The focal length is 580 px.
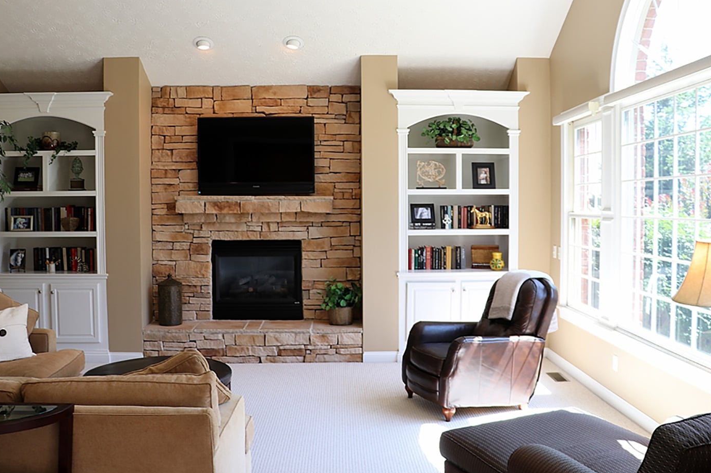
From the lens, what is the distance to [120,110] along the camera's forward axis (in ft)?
17.4

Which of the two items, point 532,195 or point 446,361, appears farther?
point 532,195

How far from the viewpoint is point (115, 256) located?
212 inches

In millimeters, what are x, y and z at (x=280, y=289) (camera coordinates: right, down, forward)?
(-752, 526, 5814)

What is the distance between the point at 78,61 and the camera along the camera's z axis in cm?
532

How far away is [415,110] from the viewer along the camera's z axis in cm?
522

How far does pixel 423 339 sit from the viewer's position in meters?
4.27

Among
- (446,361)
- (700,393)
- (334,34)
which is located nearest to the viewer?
(700,393)

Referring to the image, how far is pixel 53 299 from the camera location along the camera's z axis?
17.8 feet

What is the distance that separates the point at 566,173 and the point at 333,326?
2.50 metres

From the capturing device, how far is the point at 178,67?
539cm

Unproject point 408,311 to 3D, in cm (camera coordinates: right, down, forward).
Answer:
(48, 68, 525)

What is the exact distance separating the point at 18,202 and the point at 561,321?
5294mm

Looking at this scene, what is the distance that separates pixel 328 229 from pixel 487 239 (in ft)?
5.20

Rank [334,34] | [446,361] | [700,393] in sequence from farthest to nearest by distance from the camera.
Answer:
[334,34] → [446,361] → [700,393]

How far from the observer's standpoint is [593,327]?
14.1 ft

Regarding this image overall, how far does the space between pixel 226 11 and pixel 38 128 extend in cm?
248

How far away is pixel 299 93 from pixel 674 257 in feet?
12.0

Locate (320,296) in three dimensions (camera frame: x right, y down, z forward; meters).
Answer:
(-0.34, 0.59, 5.76)

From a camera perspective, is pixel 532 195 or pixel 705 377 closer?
pixel 705 377

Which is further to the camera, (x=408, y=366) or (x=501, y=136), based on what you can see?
(x=501, y=136)

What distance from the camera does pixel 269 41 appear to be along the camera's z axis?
5.06 metres

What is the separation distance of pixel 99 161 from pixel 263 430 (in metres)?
3.08
